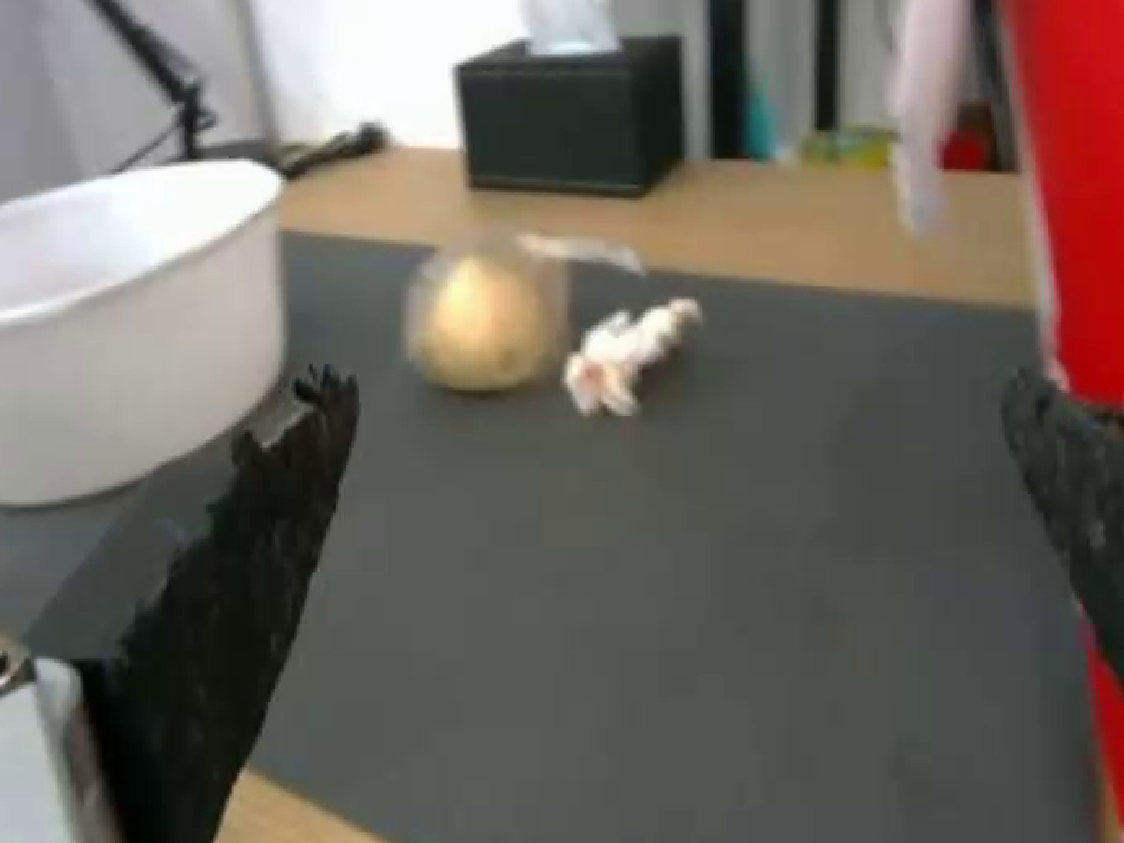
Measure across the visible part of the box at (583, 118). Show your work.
Real size ≈ 21.7 cm
Opposite edges: (462, 124), (681, 114)
Size in pixels = √((681 − 462)² + (124 − 114)²) = 219 px
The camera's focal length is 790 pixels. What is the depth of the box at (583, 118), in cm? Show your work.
Distance from the camera = focal length × real size ÷ size in pixels = 790 × 21.7 ÷ 219 = 78.3 cm
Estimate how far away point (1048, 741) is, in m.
0.265
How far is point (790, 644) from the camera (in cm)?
30.5
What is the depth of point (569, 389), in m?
0.458
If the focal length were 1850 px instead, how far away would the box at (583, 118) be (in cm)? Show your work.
Distance from the camera = focal length × real size ÷ size in pixels = 1850 × 21.7 ÷ 219 = 183.3 cm
